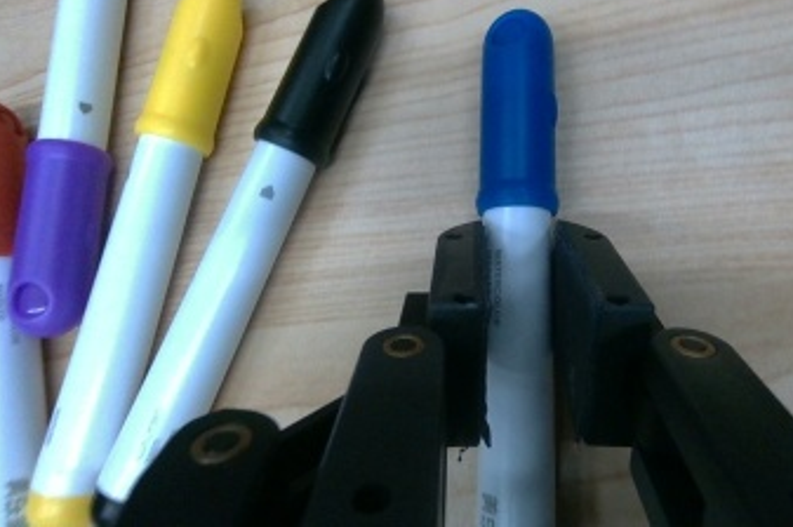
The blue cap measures 14 millimeters across.
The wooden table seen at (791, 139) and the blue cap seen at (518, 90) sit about 63 millimeters from each other.
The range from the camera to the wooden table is 110 millimeters.
